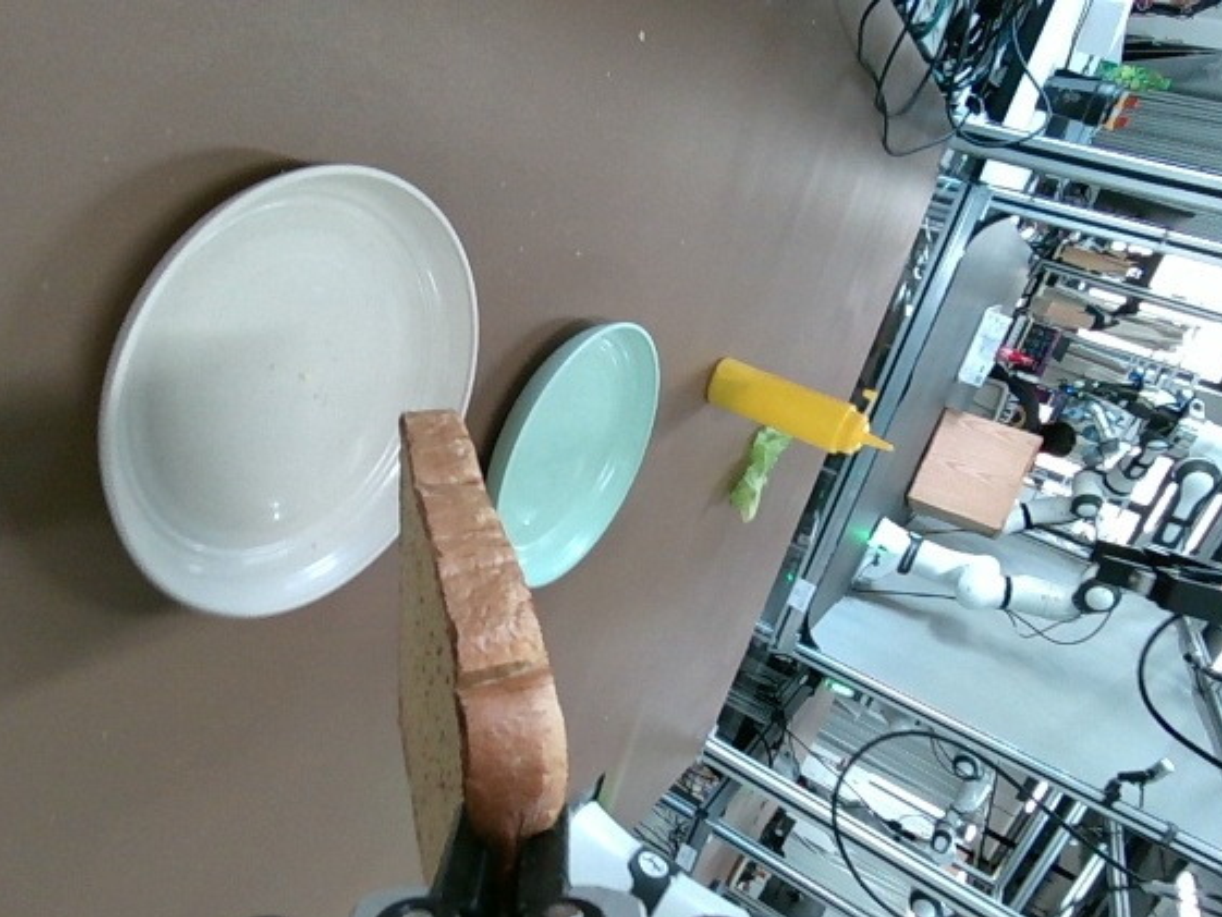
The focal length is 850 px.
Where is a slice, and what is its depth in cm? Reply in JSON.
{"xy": [469, 654], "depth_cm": 15.4}
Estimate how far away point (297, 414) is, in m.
0.38
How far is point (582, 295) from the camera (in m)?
0.57
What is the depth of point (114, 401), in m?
0.29
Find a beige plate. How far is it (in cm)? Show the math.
Pixel: (251, 414)
Edges: (164, 594), (401, 180)
Span in the image = √((401 - 164)² + (594 - 180)²) = 477 px
Actual span ≈ 20.1 cm
Distance from the camera = focal length · actual span / span in the image = 850 · 20.1 / 477 = 35.8 cm
